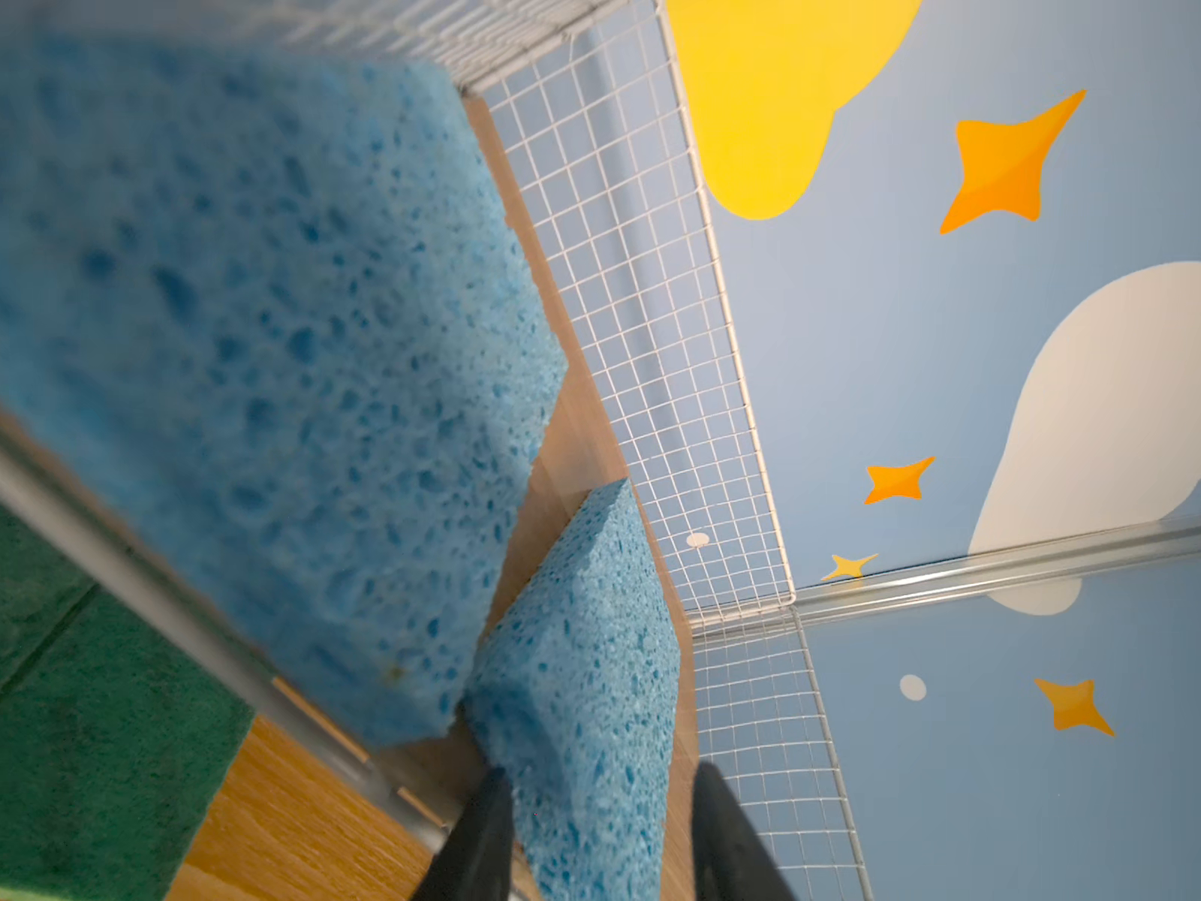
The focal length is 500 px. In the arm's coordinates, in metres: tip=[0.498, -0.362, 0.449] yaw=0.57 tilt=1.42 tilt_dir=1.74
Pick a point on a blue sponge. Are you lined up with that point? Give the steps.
Blue sponge: at (206, 251)
Spot straight below the gripper: (560, 764)
Offset right in the image: about -0.086 m
Offset up in the image: about 0.038 m
Image right, in the arm's axes = (cos(yaw), sin(yaw)) = (cos(0.57), sin(0.57)) = (0.842, 0.540)
Image up, in the arm's axes = (-sin(yaw), cos(yaw)) = (-0.540, 0.842)
Move = offset right * image right + offset up * image up = -0.086 * (0.842, 0.540) + 0.038 * (-0.540, 0.842) = (-0.093, -0.014) m
Target = tip + move = (0.498, -0.362) + (-0.093, -0.014) = (0.405, -0.376) m
Distance to move = sqrt((-0.093)^2 + (-0.014)^2) = 0.094 m
Lined up (within 0.02 m)? 0.094 >= 0.02, so no
